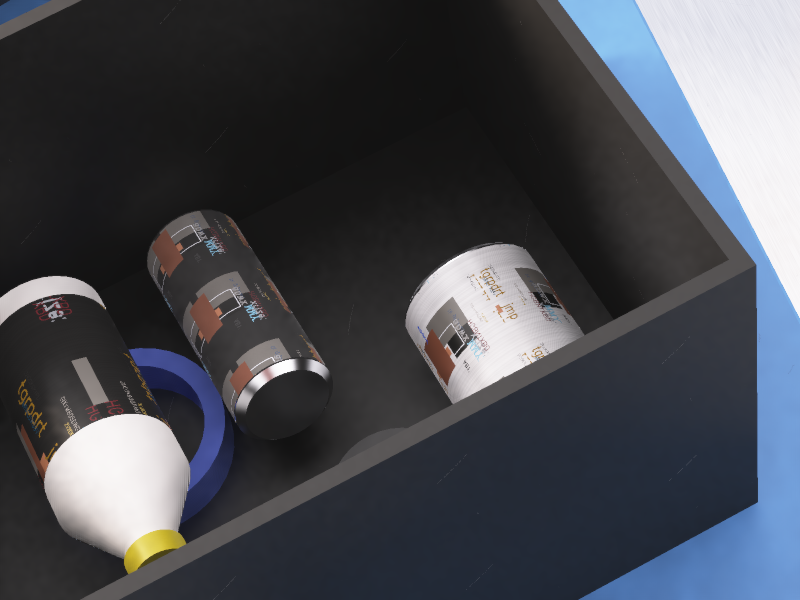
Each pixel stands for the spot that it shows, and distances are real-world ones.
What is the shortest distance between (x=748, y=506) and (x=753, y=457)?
0.162 ft

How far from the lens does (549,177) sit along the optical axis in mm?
1169

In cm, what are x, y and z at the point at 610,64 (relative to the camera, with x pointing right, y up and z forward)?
(11.9, 13.3, 127.9)

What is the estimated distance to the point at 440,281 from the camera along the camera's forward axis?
1130 millimetres

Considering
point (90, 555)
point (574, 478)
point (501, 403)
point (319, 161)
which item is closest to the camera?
point (501, 403)

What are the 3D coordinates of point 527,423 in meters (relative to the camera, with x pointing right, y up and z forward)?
(0.053, -0.052, 0.949)

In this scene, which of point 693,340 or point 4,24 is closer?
point 693,340

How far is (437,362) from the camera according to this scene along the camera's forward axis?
1.131 metres

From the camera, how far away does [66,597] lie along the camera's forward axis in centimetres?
114.6

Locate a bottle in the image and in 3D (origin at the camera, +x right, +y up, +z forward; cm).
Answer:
(90,422), at (-14.6, -5.8, 106.9)

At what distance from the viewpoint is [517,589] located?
1.068 meters

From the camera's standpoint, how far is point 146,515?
105.0 centimetres

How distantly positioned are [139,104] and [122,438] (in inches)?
7.14

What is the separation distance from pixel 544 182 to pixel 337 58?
0.414ft

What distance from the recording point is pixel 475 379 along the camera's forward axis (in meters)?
1.106

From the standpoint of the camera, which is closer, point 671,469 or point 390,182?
point 671,469

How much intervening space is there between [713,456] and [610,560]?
77 mm

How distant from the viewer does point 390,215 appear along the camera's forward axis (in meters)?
1.241
